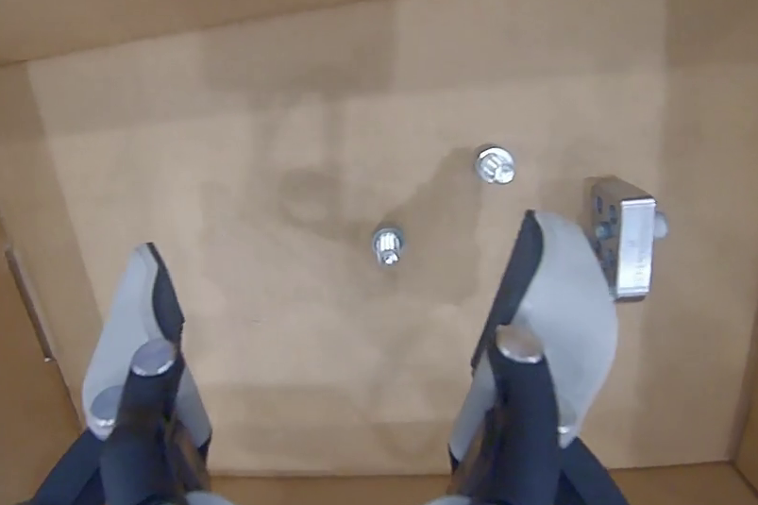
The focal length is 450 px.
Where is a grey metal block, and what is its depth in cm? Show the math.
Location: (623, 240)
Edge pixels: (622, 180), (630, 301)
Apparent size = sqrt((630 - 622)**2 + (301 - 180)**2) = 121 px
Real size ~ 3.9 cm
Distance = focal length * real size / apparent size = 450 * 3.9 / 121 = 14.5 cm
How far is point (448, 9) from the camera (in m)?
0.145
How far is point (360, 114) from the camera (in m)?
0.158
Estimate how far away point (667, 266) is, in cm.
16.3
